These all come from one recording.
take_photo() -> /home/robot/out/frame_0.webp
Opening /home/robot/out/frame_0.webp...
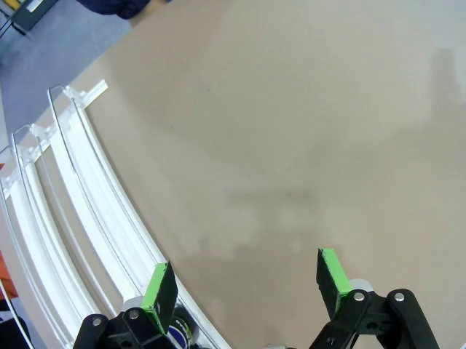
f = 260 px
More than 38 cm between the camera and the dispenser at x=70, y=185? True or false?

False.

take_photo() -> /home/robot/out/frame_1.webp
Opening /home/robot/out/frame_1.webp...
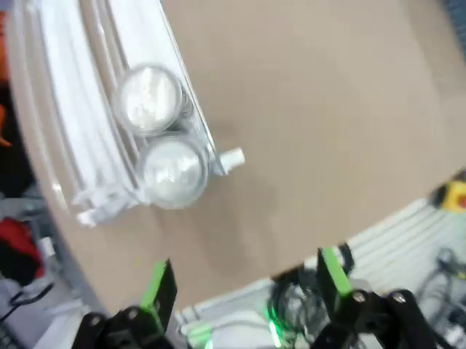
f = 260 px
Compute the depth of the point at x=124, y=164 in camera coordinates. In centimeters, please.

~33.1 cm.

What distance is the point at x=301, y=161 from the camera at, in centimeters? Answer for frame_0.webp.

~24.5 cm.

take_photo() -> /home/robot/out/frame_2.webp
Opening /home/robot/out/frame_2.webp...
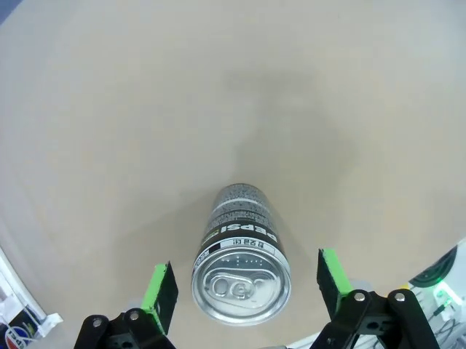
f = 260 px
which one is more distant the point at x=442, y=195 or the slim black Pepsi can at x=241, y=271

The point at x=442, y=195.

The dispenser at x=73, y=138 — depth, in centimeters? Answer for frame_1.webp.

~32.0 cm.

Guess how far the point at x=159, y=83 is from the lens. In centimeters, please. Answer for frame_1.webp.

~18.6 cm.

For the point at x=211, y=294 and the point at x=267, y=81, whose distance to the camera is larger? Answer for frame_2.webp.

The point at x=267, y=81.

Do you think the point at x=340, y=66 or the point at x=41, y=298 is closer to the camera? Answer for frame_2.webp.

The point at x=340, y=66.

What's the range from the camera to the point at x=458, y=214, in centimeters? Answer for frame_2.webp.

~26.1 cm.

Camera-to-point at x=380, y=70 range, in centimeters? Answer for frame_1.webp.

~34.2 cm.

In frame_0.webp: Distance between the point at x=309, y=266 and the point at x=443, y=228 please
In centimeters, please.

~15.4 cm.

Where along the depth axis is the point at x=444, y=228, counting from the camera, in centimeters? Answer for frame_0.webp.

~21.0 cm.

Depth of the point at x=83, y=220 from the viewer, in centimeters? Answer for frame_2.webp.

~27.0 cm.

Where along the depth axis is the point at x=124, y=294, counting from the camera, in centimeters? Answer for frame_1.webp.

~36.5 cm.

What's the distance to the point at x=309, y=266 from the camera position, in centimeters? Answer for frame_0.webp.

~23.0 cm.

